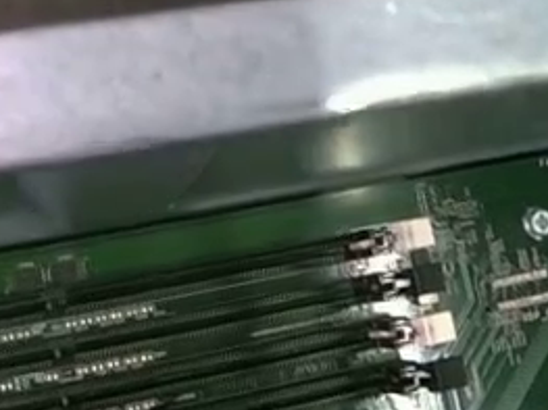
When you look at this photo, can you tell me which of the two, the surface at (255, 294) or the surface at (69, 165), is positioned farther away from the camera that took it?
surface at (255, 294)
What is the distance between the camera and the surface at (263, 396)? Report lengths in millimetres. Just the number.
187
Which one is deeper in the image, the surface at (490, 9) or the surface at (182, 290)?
surface at (182, 290)
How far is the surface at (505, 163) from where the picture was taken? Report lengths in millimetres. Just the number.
210
